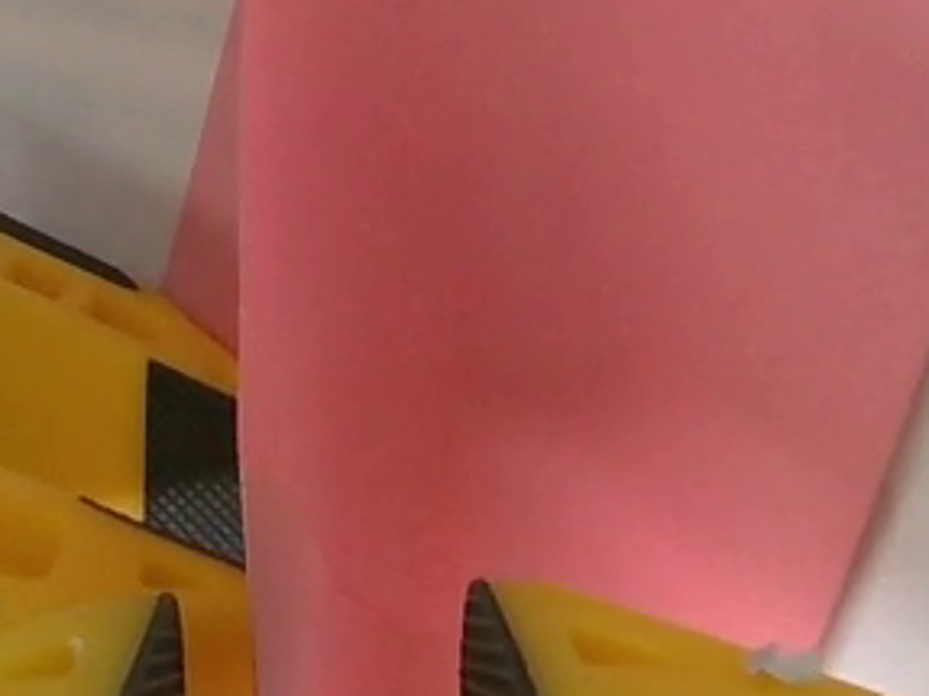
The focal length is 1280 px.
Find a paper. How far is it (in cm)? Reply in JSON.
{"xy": [639, 40], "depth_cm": 12.5}
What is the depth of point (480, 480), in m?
0.133
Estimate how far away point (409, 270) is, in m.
0.139
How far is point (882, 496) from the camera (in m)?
0.107
